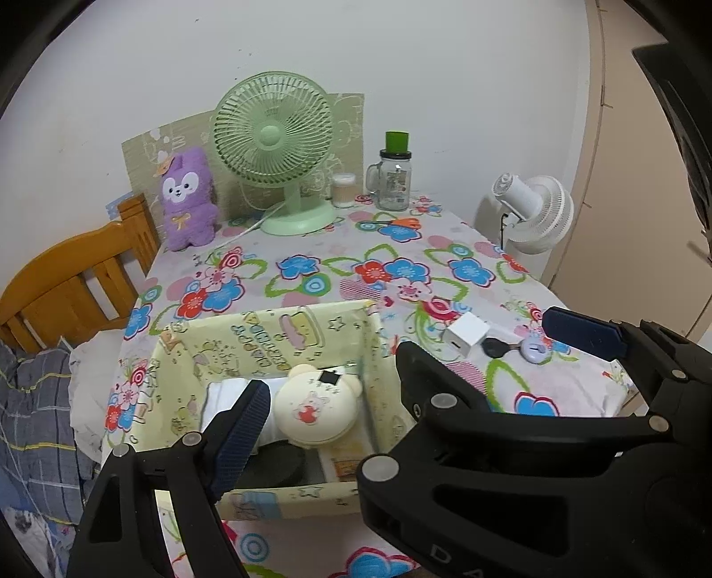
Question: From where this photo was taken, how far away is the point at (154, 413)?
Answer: About 15.7 centimetres from the camera.

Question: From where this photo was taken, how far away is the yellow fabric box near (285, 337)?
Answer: About 23.3 centimetres from the camera.

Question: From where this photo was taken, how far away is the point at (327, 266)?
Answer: About 43.2 centimetres from the camera.

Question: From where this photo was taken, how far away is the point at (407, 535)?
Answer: About 4.2 centimetres from the camera.

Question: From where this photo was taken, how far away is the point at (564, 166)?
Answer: About 83.6 centimetres from the camera.

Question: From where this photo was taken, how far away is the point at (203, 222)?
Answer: About 48.5 centimetres from the camera.

